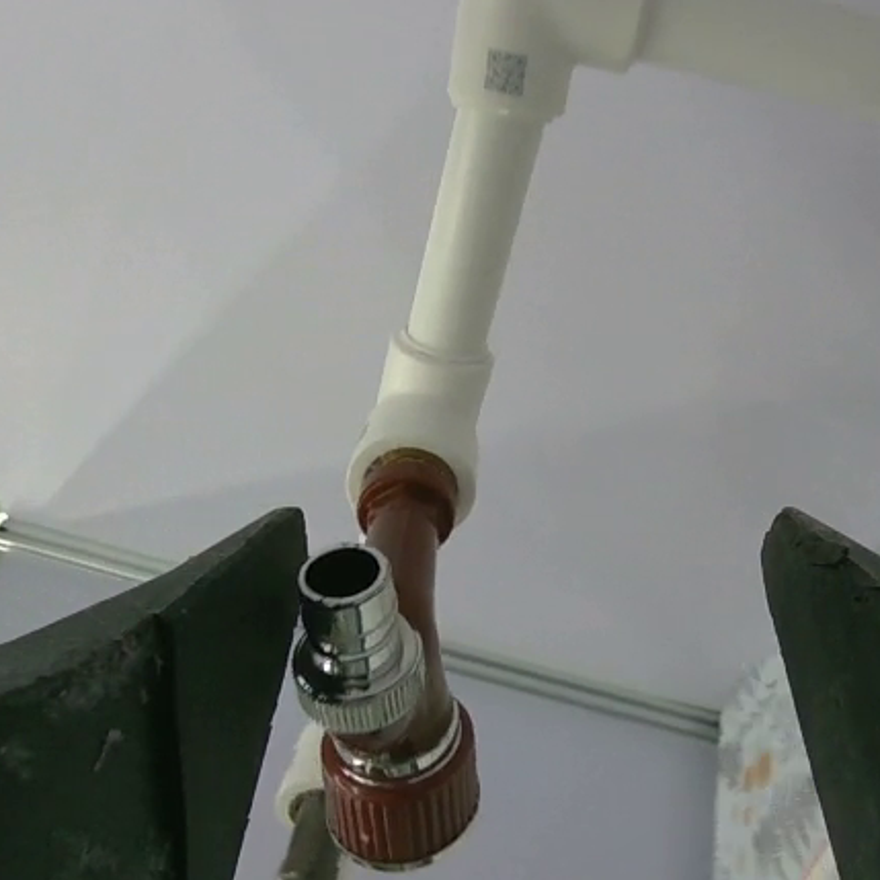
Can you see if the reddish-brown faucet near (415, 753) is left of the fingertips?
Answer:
yes
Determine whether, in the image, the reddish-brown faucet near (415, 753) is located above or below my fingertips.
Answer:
below
